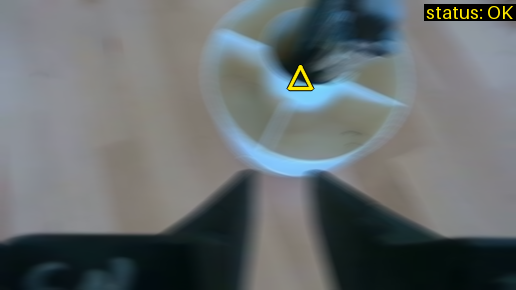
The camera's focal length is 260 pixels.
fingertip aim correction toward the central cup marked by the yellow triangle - 23 millimetres right; 33 millimetres up
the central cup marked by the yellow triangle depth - 200 millimetres
